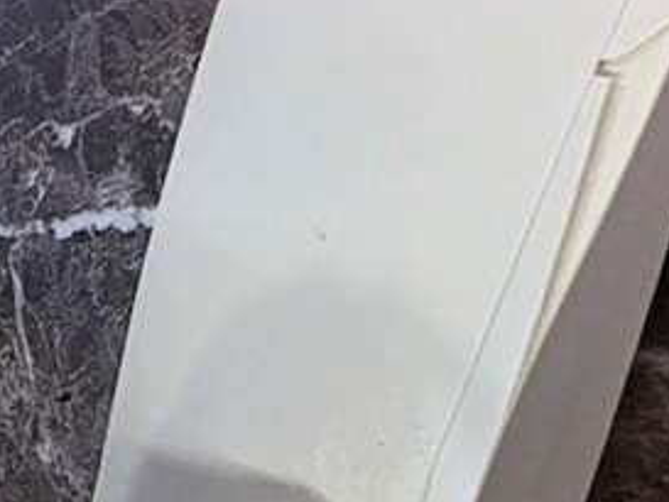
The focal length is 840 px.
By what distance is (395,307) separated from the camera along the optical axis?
133 mm

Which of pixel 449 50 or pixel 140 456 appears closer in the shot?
pixel 449 50

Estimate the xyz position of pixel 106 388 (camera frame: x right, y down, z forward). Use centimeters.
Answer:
(-5.3, 3.1, 18.9)

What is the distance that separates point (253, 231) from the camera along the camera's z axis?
0.518 ft

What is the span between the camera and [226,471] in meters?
0.154

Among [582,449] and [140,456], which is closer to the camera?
[582,449]

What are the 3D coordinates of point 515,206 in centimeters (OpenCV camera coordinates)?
(2.7, -0.7, 12.2)

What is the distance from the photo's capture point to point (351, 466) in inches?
5.28

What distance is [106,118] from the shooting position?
202mm

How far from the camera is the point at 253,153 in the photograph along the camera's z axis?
161 millimetres

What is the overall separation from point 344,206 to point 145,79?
0.247 ft

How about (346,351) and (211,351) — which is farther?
(211,351)

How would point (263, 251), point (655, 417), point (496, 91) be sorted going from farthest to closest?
point (263, 251) → point (496, 91) → point (655, 417)

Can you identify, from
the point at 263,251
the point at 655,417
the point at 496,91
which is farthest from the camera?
the point at 263,251

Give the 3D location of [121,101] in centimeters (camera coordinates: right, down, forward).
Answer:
(-5.2, -3.7, 19.8)

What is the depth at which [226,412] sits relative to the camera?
156 millimetres

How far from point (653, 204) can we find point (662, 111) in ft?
0.042

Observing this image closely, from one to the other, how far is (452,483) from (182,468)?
0.211 ft

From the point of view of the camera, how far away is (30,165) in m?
0.226

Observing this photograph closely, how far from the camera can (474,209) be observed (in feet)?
0.413

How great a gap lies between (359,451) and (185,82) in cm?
9.3

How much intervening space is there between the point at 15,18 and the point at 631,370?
21.7cm

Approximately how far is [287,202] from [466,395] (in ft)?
0.169
